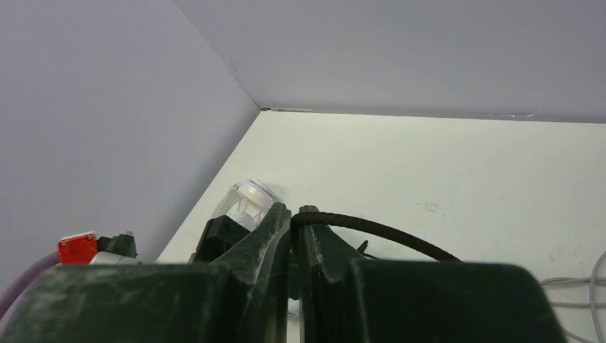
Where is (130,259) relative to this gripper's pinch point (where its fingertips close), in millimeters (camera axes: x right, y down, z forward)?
(-96, 33, 29)

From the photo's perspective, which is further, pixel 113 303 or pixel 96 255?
pixel 96 255

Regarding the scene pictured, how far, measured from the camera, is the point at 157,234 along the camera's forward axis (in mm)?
827

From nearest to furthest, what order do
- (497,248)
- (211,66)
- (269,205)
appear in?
(497,248)
(269,205)
(211,66)

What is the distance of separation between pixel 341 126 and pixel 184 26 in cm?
47.9

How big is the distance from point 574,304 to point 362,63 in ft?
1.662

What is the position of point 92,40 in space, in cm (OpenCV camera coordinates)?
(-44.2, -27.7, 65.1)

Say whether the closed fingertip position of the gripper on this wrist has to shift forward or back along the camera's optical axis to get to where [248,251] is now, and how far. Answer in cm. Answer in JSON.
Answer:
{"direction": "back", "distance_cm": 6.3}

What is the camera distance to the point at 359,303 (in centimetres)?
3.4

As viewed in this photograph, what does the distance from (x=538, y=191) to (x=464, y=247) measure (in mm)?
139

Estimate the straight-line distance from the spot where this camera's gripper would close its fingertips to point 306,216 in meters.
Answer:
0.030

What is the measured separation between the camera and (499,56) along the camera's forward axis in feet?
1.583

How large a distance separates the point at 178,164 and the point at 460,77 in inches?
27.51

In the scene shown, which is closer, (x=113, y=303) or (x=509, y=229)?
(x=113, y=303)

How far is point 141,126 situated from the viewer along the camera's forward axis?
75.5 cm

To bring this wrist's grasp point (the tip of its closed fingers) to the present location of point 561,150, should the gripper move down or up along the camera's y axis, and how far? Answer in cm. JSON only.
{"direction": "up", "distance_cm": 5.1}

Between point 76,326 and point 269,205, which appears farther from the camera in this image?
point 269,205

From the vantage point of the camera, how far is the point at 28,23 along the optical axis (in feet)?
1.884

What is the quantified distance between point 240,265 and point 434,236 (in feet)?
1.601

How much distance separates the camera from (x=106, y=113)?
693 mm

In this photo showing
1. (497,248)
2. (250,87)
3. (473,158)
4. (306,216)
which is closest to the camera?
(306,216)

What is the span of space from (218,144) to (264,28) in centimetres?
37.6

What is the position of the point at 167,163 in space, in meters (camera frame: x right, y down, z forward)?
(-0.352, -0.018, 0.817)

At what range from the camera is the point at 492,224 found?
467mm

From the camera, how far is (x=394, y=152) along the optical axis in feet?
2.096

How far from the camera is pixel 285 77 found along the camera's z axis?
0.806 metres

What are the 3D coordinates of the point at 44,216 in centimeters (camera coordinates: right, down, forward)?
(-53.2, 9.4, 63.7)
